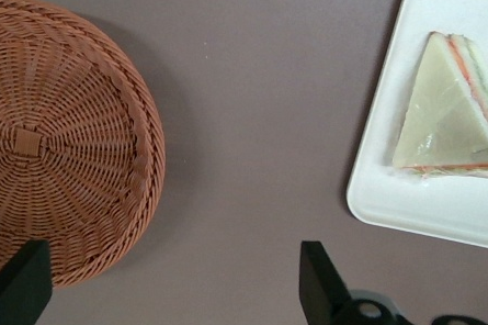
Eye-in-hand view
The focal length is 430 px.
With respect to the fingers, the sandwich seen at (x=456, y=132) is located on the right.
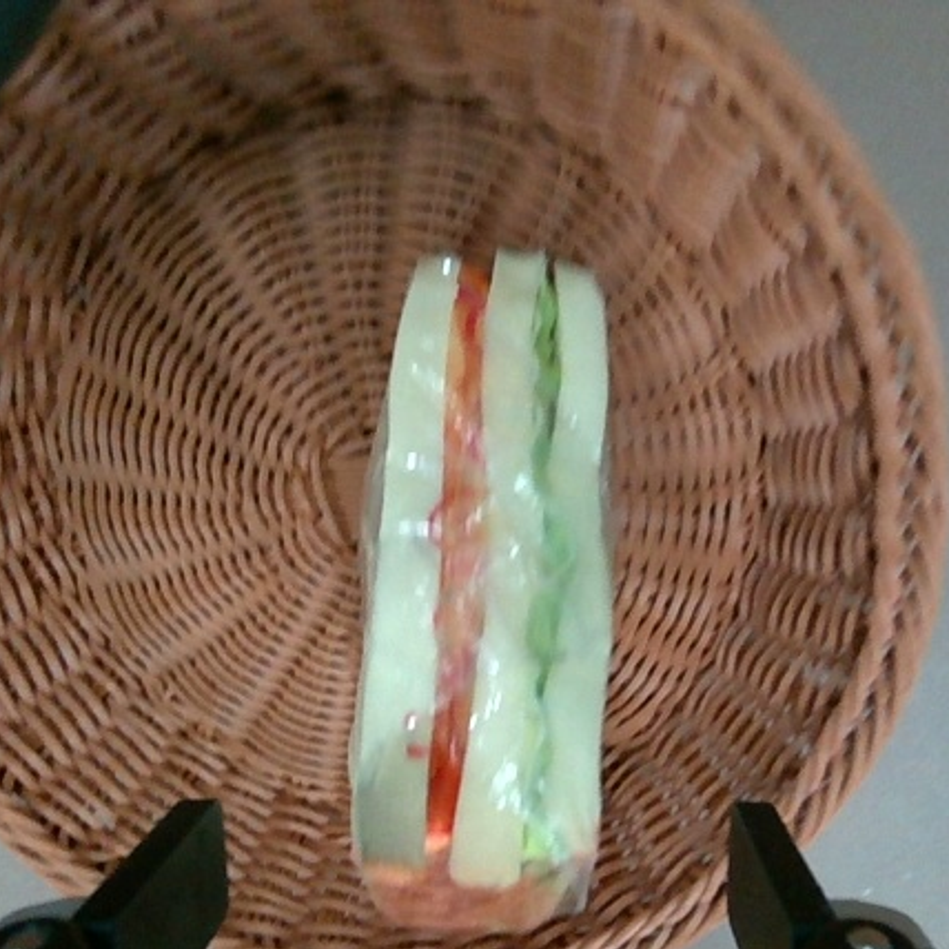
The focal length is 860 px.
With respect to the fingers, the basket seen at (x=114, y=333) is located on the left.
